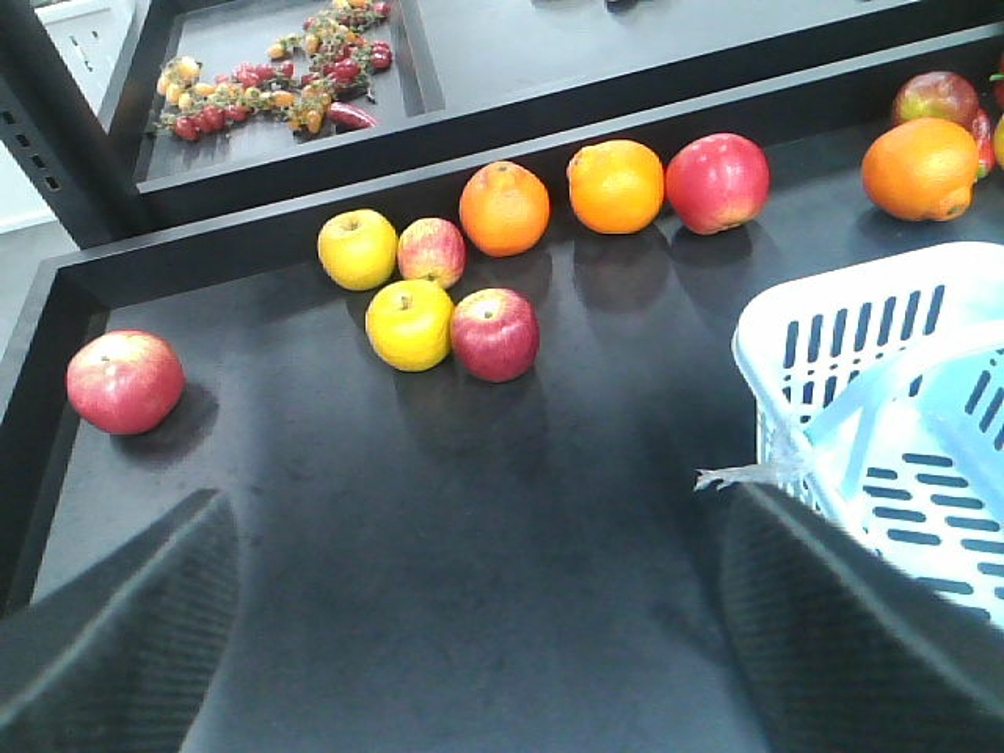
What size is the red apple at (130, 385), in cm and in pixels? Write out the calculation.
True size: about 8.8 cm
Edges: (89, 344), (162, 417)
Size in pixels = sqrt((162 - 89)^2 + (417 - 344)^2) = 103 px
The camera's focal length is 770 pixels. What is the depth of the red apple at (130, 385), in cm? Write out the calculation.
Depth = focal length * true size / size in pixels = 770 * 8.8 / 103 = 65.8 cm
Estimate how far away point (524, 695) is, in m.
0.494
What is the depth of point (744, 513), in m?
0.104
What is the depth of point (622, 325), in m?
0.700
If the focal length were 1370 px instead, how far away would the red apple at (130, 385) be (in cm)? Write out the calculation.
Depth = focal length * true size / size in pixels = 1370 * 8.8 / 103 = 117.0 cm
